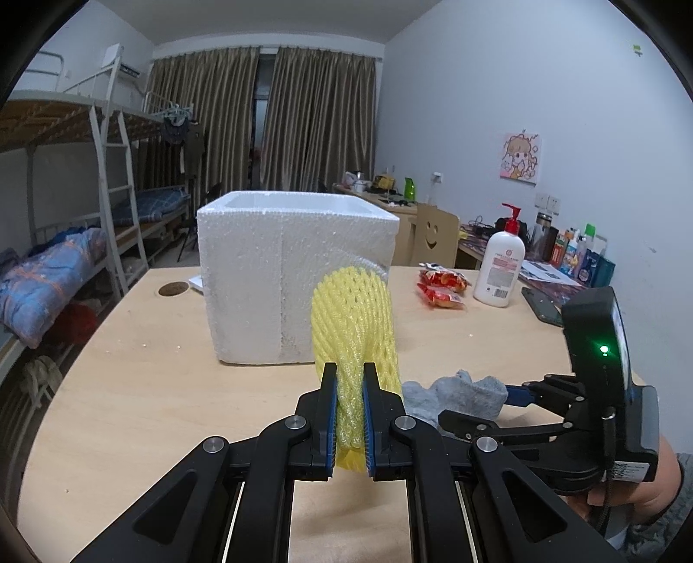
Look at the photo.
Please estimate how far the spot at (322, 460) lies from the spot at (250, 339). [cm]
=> Approximately 20 cm.
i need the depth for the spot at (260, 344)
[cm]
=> Approximately 26 cm.
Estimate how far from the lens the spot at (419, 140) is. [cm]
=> Approximately 217 cm.
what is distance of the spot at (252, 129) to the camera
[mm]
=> Approximately 2832 mm.
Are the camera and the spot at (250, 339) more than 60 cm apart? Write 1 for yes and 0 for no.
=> 0
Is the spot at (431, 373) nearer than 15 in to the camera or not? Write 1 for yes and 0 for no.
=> 1
